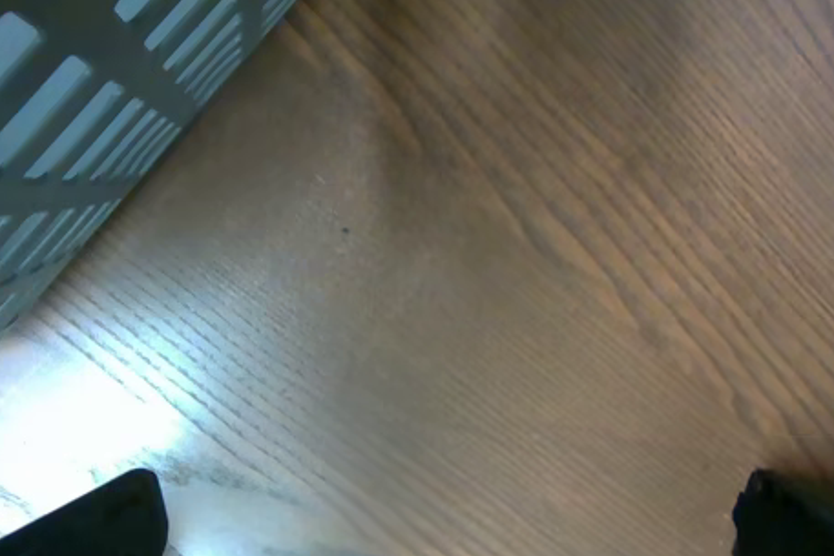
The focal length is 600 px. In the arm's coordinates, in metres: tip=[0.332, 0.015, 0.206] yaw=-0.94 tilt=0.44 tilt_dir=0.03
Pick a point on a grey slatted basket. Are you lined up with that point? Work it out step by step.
Grey slatted basket: pixel (42, 70)
Going straight down, the gripper lands at: (335, 322)
Gap right in the image ≈ -0.067 m
Gap up in the image ≈ 0.074 m
Image right, in the arm's axes = (cos(yaw), sin(yaw)) = (cos(-0.94), sin(-0.94)) = (0.590, -0.808)
Image up, in the arm's axes = (-sin(yaw), cos(yaw)) = (0.808, 0.590)
Move = gap right × image right + gap up × image up = -0.067 × (0.590, -0.808) + 0.074 × (0.808, 0.590) = (0.020, 0.098) m
Target = tip + move = (0.332, 0.015) + (0.020, 0.098) = (0.352, 0.113) m
Length of the move = √(0.020² + 0.098²) = 0.100 m
Lined up (within 0.02 m)? 0.100 ≥ 0.02, so no
